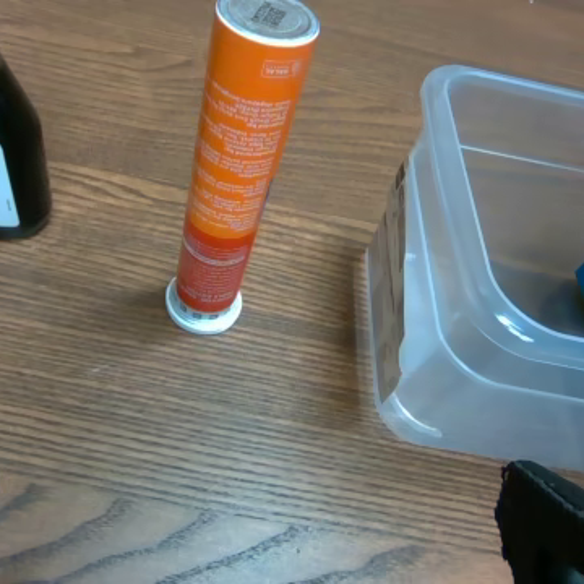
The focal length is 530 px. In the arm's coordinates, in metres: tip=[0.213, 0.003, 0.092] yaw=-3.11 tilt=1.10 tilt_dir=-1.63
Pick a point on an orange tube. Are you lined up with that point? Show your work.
Orange tube: at (242, 163)
Going straight down, the gripper lands at: (182, 571)
Error right in the picture ≈ 0.001 m
Error up in the picture ≈ 0.095 m
Picture right, in the arm's axes = (cos(yaw), sin(yaw)) = (cos(-3.11), sin(-3.11)) = (-1.000, -0.032)
Picture up, in the arm's axes = (-sin(yaw), cos(yaw)) = (0.032, -1.000)
Move = error right × picture right + error up × picture up = 0.001 × (-1.000, -0.032) + 0.095 × (0.032, -1.000) = (0.002, -0.095) m
Target = tip + move = (0.213, 0.003) + (0.002, -0.095) = (0.215, -0.092) m
Length of the move = √(0.002² + (-0.095)²) = 0.095 m
Lined up (within 0.02 m)? 0.095 ≥ 0.02, so no
